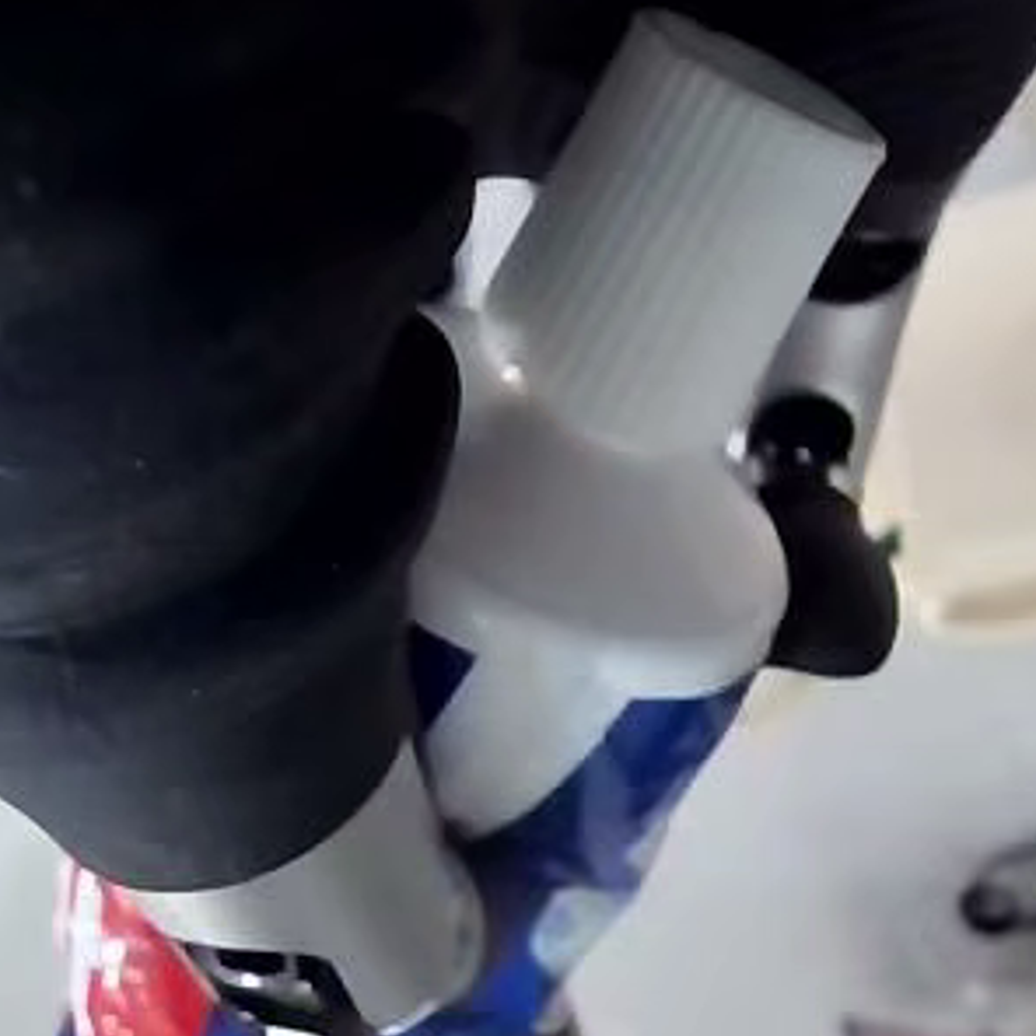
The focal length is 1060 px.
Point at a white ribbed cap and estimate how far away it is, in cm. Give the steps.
Position in the image: (712, 176)
Endpoints: (549, 175), (792, 308)
Apparent size = sqrt((792 - 549)**2 + (308 - 175)**2) = 277 px
Physical size ~ 2.2 cm
Distance from the camera = focal length * physical size / apparent size = 1060 * 2.2 / 277 = 8.4 cm
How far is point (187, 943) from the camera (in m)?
0.08
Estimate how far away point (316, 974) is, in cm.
8.7
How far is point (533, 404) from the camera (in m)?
0.09
